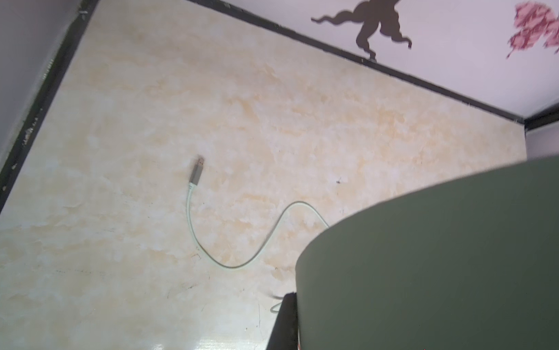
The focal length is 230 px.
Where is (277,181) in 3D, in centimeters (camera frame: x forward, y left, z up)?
(46.6, 0.2, -1.2)

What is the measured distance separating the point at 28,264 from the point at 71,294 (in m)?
0.074

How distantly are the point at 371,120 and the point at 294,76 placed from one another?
0.205 metres

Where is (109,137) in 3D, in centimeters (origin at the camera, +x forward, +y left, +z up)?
(43.3, 29.5, 6.2)

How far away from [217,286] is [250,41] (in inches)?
18.58

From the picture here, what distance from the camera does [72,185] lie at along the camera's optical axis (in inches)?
16.15

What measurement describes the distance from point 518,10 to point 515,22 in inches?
1.05

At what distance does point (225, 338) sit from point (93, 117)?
425 millimetres

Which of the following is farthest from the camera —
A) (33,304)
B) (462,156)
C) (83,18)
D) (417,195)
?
(462,156)

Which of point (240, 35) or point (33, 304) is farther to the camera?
point (240, 35)

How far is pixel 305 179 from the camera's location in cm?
47.6

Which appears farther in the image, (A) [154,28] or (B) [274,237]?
(A) [154,28]

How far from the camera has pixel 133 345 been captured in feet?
1.247

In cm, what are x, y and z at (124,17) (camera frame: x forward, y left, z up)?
(48.0, 30.0, 28.6)

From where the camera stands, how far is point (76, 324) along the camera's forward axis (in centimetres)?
37.5

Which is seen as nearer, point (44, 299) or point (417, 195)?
point (417, 195)

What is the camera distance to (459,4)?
43.1 centimetres

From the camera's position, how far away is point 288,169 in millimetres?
475

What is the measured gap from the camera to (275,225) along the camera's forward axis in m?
0.448

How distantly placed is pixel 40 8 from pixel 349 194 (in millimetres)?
651

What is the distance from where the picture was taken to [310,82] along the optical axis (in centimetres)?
52.3

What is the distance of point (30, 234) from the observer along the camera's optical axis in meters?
0.389

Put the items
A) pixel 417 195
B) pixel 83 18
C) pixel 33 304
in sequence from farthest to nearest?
1. pixel 83 18
2. pixel 33 304
3. pixel 417 195
